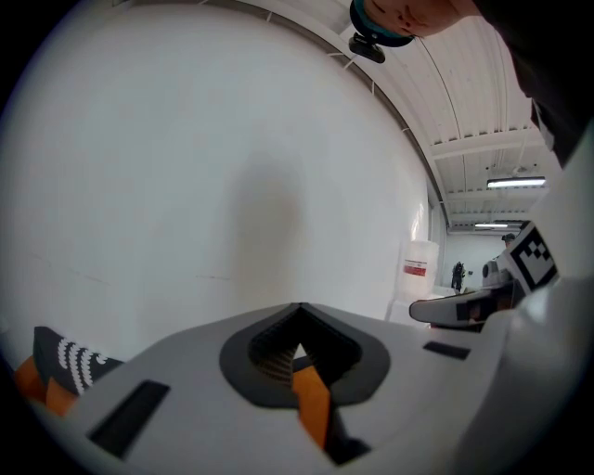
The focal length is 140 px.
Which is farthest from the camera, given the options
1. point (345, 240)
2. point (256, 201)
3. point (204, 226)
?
point (345, 240)

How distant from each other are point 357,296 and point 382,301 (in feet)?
1.08

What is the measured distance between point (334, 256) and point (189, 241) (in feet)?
1.62

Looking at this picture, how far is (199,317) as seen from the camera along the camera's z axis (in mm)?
316

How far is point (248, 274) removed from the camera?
388mm

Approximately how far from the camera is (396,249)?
2.806 ft

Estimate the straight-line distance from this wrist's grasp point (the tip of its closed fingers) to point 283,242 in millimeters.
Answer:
336

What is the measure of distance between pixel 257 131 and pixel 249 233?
33.2cm

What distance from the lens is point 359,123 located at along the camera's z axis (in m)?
0.64

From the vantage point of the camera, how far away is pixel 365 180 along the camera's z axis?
0.65 m

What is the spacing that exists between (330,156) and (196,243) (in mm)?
579

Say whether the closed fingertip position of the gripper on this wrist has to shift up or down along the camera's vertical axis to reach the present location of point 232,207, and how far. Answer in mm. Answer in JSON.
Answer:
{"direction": "up", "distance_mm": 139}

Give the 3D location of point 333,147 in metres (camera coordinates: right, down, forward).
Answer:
(0.157, -0.399, 0.536)

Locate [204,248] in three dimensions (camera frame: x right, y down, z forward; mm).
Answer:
(-244, 26, 328)

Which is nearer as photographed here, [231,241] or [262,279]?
[231,241]

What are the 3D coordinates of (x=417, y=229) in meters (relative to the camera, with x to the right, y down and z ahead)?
(1.162, -0.085, 1.116)

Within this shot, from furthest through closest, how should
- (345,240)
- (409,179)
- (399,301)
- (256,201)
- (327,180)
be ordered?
(409,179), (399,301), (345,240), (327,180), (256,201)

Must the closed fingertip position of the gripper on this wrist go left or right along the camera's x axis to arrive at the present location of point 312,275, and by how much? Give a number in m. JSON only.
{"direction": "right", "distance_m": 0.046}

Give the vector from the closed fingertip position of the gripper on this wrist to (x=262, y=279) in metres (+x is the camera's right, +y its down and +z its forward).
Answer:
(-0.115, 0.073, 0.299)

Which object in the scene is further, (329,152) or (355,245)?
(355,245)

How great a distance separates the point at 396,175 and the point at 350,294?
3.005 ft

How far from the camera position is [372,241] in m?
0.69

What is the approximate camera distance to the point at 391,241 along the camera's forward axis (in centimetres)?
80.5

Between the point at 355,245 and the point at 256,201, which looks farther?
the point at 355,245

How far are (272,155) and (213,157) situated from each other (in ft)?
0.59

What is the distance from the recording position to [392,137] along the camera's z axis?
0.87 metres

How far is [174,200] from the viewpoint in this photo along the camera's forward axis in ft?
0.93
